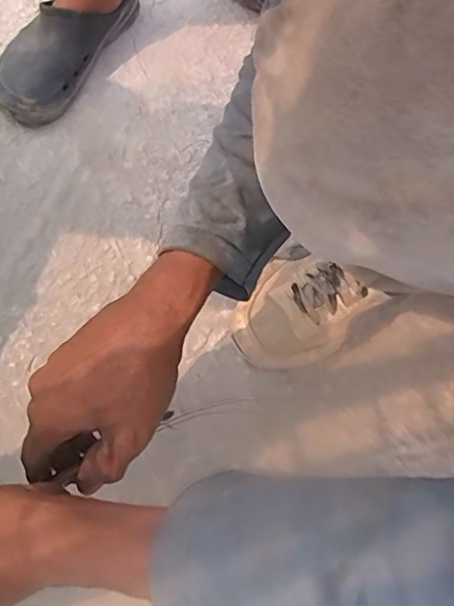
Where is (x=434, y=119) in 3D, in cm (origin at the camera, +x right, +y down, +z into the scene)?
(4.8, -4.4, 12.6)

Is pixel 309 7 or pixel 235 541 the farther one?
pixel 235 541

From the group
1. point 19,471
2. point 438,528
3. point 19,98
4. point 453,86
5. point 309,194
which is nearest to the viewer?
point 453,86

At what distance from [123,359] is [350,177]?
0.658 ft

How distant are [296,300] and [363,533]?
0.272m

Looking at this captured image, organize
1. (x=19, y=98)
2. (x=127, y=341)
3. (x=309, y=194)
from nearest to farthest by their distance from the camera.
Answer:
(x=309, y=194)
(x=127, y=341)
(x=19, y=98)

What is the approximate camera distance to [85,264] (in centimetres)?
54.6

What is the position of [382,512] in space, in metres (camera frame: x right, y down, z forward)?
(0.065, 0.087, 0.256)

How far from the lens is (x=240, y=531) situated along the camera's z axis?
0.263 meters

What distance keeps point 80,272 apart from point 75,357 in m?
0.237

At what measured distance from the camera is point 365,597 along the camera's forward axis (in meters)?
0.235

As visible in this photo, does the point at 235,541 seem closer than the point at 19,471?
Yes

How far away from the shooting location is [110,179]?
0.591 metres

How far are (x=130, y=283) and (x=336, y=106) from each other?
42.7cm

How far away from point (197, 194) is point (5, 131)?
1.271 feet

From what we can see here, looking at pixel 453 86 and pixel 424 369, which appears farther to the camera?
pixel 424 369

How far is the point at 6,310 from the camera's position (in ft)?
1.707

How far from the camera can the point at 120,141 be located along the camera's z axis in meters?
0.616

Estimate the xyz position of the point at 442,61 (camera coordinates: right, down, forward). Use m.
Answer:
(0.049, -0.055, 0.120)

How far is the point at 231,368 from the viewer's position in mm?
512

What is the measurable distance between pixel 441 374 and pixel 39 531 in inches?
15.36

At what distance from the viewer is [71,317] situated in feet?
1.706

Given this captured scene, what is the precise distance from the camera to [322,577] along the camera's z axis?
0.797 feet
